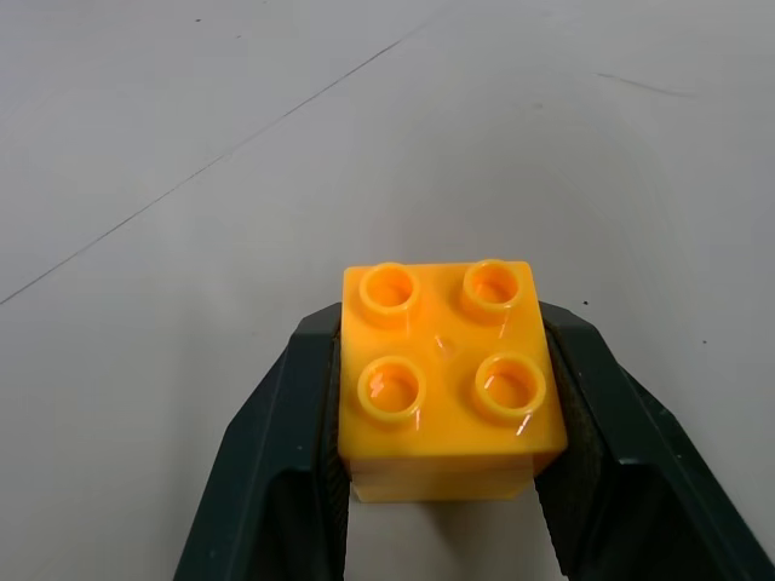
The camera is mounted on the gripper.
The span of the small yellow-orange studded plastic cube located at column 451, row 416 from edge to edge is 3.3 centimetres.
